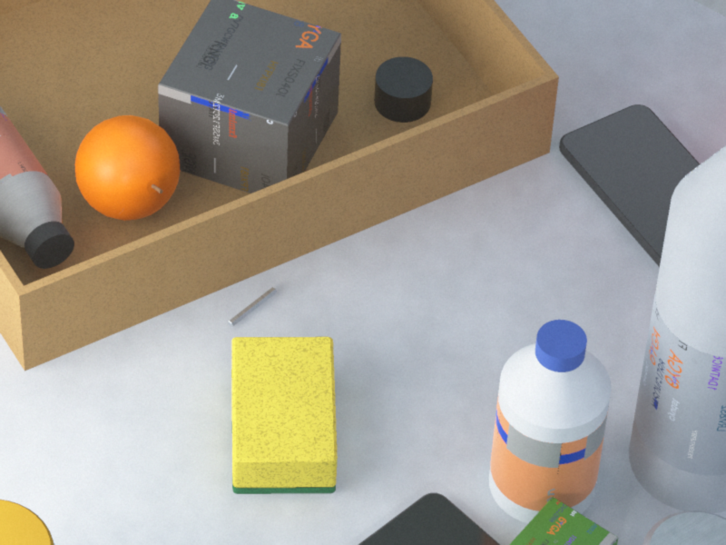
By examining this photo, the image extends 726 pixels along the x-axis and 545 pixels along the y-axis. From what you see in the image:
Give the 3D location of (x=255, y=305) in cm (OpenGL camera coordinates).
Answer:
(-7.0, -2.2, -200.8)

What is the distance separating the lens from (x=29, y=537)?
177.3 centimetres

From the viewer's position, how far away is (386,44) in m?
2.169

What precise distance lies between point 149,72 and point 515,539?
0.482m

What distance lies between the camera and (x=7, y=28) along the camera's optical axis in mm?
2165

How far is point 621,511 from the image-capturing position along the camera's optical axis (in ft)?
6.288

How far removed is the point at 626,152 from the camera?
2.103m

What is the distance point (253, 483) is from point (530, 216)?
0.979 feet

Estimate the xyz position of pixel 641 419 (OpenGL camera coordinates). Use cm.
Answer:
(17.2, -9.0, -189.7)

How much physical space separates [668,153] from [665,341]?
0.308 meters

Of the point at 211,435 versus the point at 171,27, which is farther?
the point at 171,27

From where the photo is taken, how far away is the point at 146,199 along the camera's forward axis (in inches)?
79.39

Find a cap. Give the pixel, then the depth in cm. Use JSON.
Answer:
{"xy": [403, 89], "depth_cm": 210.6}

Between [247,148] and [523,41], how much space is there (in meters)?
0.202

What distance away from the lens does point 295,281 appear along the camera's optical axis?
2028 mm

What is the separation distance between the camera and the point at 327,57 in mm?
2049

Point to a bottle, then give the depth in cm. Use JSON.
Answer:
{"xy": [549, 423], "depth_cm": 183.1}

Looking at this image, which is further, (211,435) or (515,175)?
(515,175)

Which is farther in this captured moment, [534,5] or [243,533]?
[534,5]
